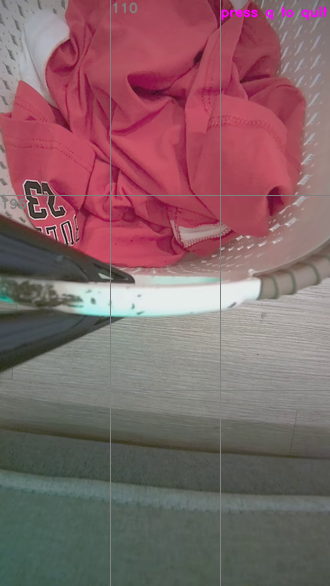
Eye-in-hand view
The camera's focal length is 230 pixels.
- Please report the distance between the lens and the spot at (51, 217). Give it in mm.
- about 169 mm
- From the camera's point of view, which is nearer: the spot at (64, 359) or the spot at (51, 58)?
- the spot at (51, 58)
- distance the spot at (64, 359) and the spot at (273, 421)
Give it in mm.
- about 234 mm
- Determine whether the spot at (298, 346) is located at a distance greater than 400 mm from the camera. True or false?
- false
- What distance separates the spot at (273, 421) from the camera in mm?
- about 241 mm
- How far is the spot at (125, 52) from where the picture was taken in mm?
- about 156 mm
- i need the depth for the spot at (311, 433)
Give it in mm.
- about 243 mm
